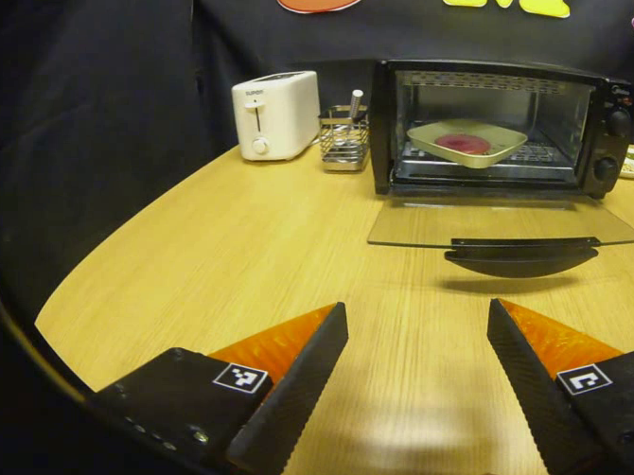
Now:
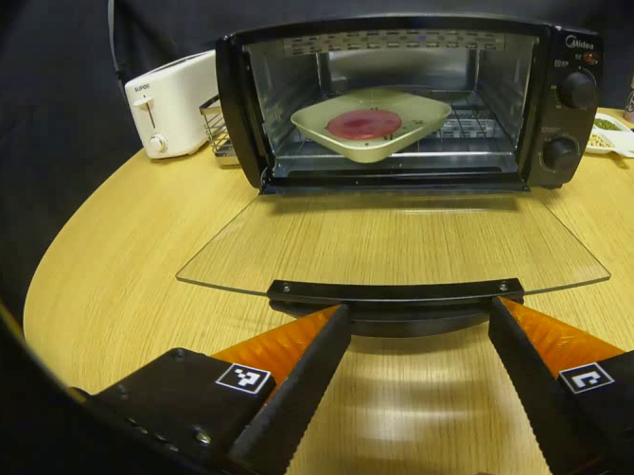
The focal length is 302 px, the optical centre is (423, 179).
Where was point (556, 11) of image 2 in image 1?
[594, 59]
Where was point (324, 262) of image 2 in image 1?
[446, 238]
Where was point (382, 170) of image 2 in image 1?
[478, 177]
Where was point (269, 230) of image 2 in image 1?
[399, 217]
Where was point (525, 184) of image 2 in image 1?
[581, 191]
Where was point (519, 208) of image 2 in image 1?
[577, 209]
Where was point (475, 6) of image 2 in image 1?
[529, 54]
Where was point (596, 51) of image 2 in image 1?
[630, 96]
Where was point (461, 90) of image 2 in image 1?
[523, 125]
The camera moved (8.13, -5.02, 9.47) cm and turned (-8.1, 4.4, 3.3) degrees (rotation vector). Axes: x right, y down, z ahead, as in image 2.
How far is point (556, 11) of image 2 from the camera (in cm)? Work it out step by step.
In image 1: (594, 59)
Lens distortion: too large to triangulate
Depth by eye ≈ 51.2 cm
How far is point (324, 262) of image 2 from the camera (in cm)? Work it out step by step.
In image 1: (446, 238)
Lens distortion: too large to triangulate
Depth by eye ≈ 22.2 cm
